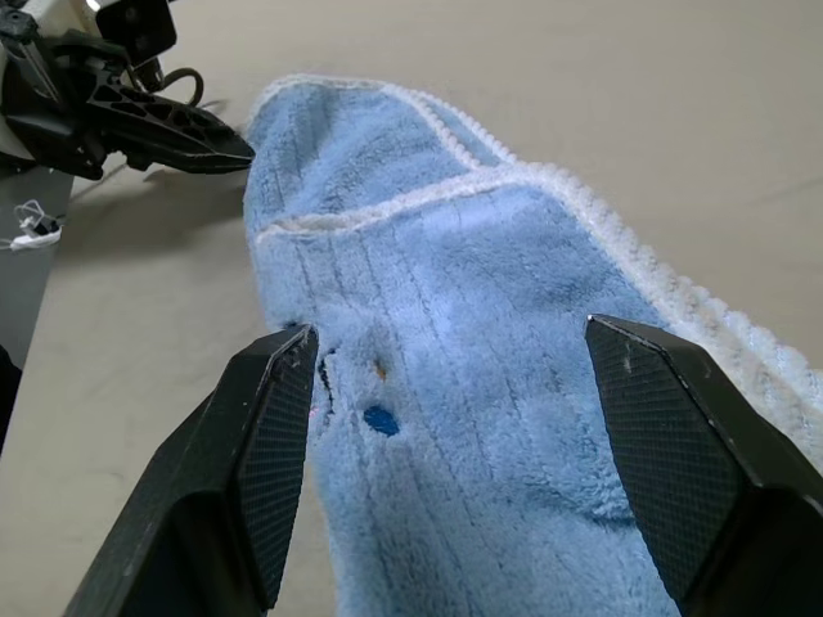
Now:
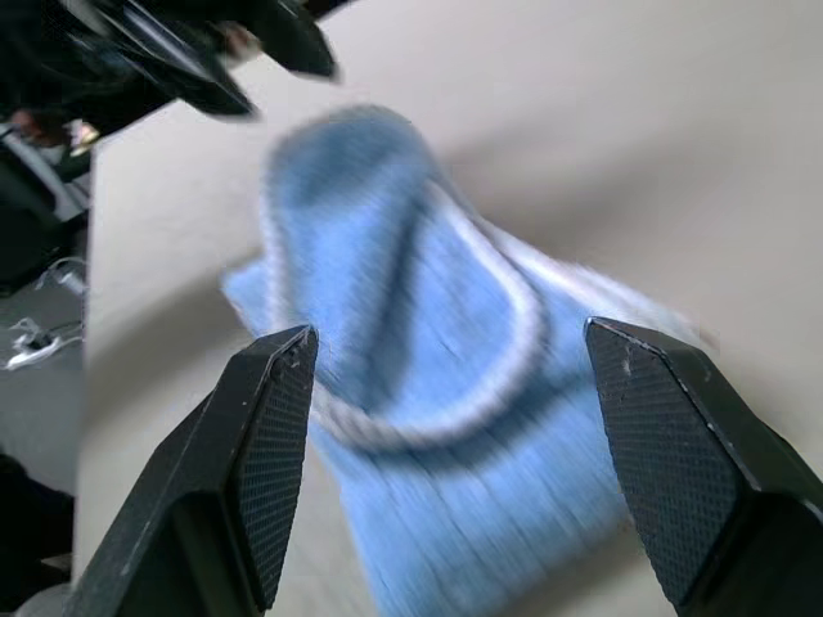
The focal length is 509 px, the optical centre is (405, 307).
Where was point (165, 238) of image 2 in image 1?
hidden
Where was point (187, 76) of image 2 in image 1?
moved
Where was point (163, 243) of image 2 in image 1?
hidden
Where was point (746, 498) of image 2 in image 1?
on the gripper
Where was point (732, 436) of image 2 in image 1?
on the gripper
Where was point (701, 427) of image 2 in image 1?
on the gripper
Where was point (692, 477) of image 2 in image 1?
on the gripper
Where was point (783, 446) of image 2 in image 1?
on the gripper
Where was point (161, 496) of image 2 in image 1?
on the gripper
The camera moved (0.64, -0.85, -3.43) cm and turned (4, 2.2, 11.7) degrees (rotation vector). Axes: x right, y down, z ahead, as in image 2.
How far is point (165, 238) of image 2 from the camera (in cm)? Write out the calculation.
In image 1: hidden, so can't triangulate
Depth ≈ 37.6 cm
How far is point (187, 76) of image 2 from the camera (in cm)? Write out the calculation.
In image 1: it moved, so can't triangulate
Depth ≈ 17.0 cm
